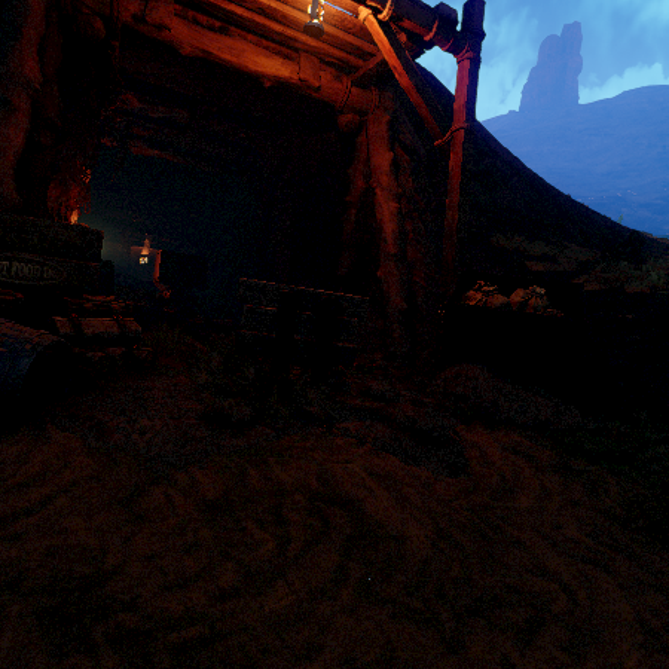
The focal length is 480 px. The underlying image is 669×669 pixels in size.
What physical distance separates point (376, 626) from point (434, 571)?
0.53 meters

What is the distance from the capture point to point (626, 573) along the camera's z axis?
8.04 ft

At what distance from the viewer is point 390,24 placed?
559 centimetres

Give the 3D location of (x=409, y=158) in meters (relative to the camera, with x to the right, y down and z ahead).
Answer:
(1.33, -3.04, 8.06)

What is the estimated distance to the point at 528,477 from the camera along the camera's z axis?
3.57 m

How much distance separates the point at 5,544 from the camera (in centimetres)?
203

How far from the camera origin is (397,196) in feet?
24.3

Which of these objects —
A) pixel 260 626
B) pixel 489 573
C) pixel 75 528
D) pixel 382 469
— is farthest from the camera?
pixel 382 469

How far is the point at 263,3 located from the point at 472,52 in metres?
2.79

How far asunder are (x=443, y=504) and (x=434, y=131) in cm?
491

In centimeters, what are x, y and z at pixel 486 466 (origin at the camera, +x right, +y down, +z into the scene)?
(124, 106, 374)

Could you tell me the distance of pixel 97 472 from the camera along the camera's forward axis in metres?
2.69

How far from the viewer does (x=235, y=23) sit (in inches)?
268

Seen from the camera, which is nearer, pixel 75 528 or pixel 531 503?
pixel 75 528

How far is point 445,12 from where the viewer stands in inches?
219

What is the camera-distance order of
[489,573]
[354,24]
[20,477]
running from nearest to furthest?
[489,573], [20,477], [354,24]

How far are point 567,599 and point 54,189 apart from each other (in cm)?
889

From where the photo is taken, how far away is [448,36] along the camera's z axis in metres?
5.69

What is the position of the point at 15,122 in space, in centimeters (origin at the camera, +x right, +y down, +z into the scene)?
(-330, -222, 529)

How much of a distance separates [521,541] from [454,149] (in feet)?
16.4

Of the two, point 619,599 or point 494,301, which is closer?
point 619,599

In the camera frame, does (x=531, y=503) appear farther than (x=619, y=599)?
Yes

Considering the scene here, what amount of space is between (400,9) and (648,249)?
748 cm
